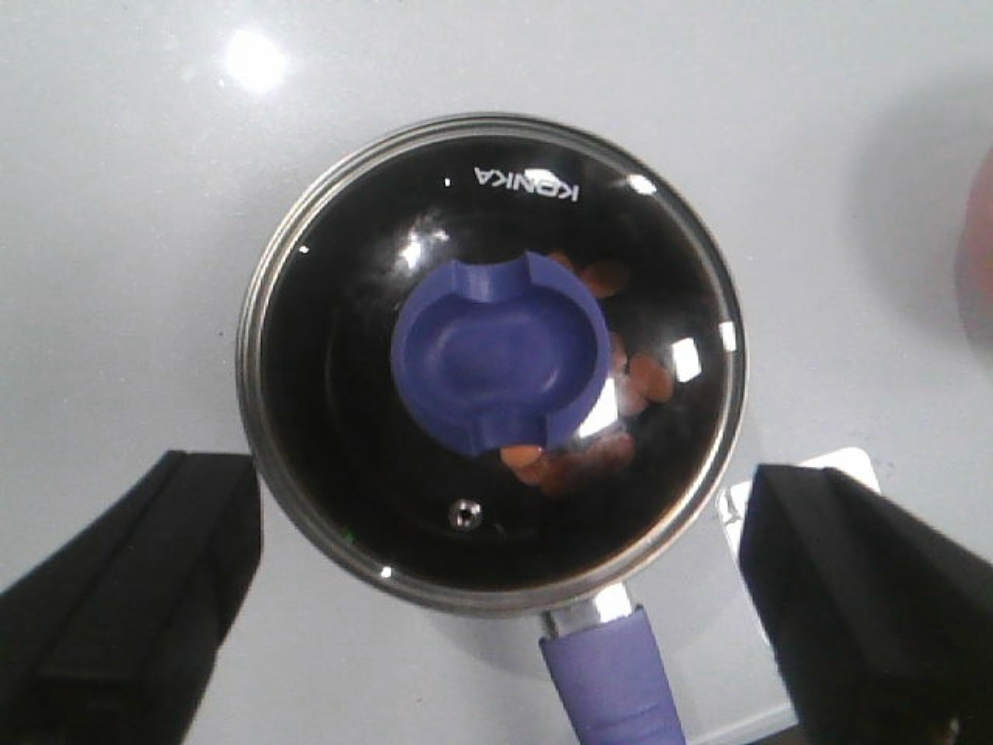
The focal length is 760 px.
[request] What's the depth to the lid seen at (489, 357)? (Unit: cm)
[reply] Approx. 21.3 centimetres.
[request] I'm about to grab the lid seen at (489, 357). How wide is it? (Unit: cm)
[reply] Approx. 17.1 centimetres.
